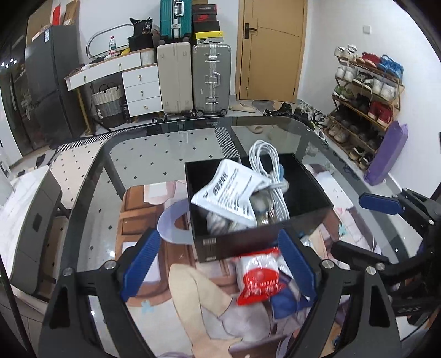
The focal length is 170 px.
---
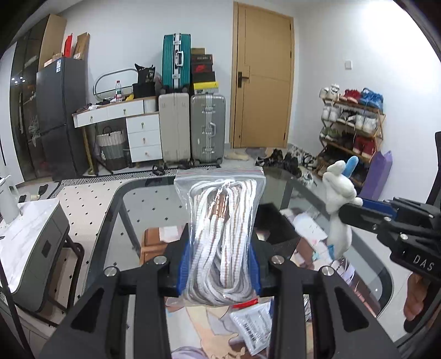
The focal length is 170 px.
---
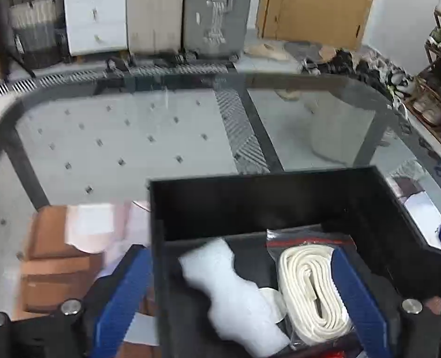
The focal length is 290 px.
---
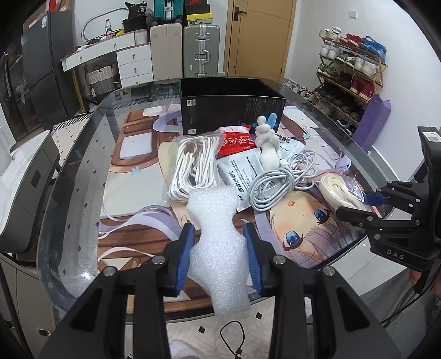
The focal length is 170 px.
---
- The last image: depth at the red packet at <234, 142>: 23 cm
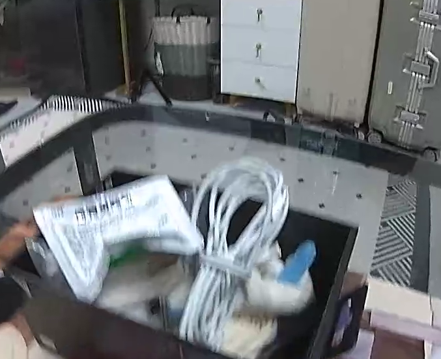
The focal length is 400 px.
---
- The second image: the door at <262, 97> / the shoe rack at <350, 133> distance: 129 cm
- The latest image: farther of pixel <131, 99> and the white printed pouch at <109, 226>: Pixel <131, 99>
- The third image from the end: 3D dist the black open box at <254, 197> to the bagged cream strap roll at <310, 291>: 8 cm
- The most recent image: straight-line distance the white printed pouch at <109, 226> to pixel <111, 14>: 206 cm
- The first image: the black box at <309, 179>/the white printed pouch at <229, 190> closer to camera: The white printed pouch
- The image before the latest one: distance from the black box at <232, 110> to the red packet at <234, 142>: 6 cm
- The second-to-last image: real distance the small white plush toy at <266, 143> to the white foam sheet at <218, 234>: 16 cm
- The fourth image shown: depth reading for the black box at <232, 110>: 25 cm
